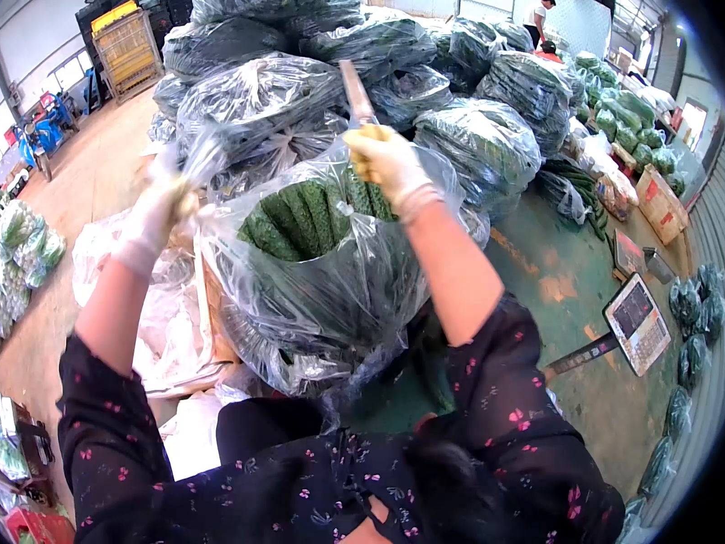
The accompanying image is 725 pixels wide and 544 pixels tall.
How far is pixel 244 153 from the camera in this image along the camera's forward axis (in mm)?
664

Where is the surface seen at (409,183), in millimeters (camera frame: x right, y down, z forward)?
(57, -104, 313)

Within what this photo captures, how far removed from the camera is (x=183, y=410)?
0.603 metres

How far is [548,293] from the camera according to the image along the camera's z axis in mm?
1077

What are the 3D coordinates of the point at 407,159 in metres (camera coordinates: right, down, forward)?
(0.057, -0.134, 0.313)

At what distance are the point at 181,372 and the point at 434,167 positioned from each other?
700 mm

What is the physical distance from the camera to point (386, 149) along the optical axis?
313 mm

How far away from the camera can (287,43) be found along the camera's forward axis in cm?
71.4

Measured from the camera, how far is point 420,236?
327 mm

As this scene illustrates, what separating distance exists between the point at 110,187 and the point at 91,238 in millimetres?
1329

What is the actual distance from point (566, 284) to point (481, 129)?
3.072 feet

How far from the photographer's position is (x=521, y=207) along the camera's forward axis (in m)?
1.379

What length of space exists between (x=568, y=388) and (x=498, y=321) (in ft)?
3.444

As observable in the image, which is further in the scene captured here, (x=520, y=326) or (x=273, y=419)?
(x=273, y=419)

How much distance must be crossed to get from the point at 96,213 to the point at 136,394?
6.505ft

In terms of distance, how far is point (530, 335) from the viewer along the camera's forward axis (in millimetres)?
265

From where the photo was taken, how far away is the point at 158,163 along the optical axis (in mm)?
1429

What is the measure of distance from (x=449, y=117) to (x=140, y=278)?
87.5cm

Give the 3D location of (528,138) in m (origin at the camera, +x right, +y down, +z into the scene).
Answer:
(0.538, -0.407, 0.685)

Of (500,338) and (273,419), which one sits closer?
(500,338)
